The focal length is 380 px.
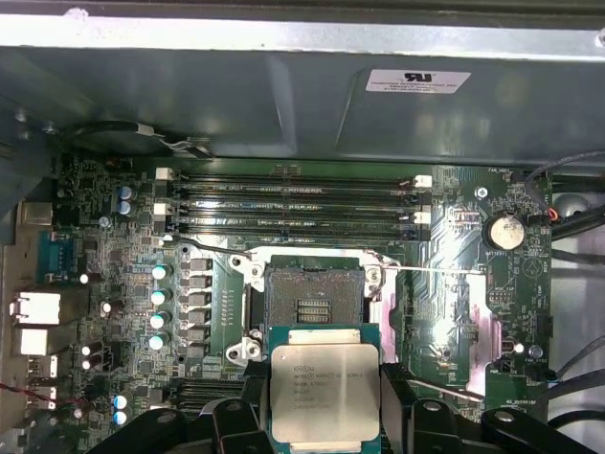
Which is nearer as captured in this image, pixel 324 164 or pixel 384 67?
pixel 384 67

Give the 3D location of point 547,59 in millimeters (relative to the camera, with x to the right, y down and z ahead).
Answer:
(55, -38, 85)

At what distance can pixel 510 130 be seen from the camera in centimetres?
17.0

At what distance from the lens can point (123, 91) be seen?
14.6cm

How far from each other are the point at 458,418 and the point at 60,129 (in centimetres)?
20.9

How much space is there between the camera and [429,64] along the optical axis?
4.36 inches

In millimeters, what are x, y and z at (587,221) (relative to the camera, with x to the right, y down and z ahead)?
(182, -3, 238)

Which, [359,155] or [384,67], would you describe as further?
[359,155]

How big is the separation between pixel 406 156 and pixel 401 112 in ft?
0.257

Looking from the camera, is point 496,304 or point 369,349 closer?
point 369,349

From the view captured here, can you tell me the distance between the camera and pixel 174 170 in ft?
0.733

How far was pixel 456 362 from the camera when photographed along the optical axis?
229 millimetres

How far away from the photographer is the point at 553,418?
0.771 ft

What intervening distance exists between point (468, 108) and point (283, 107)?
72mm

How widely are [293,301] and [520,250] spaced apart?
0.469 feet

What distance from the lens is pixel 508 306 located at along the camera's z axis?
0.230 meters

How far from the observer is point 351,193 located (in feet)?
0.759
